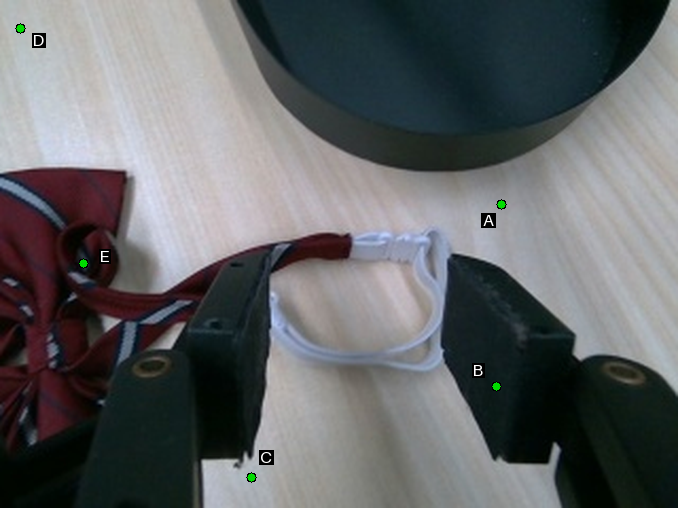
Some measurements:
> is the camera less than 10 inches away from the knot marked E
Yes
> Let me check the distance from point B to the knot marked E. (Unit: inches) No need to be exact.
6 inches
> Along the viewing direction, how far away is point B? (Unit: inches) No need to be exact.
3 inches
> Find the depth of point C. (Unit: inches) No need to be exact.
6 inches
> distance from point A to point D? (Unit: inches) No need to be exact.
8 inches
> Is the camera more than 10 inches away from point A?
No
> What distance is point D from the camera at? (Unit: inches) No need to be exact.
7 inches
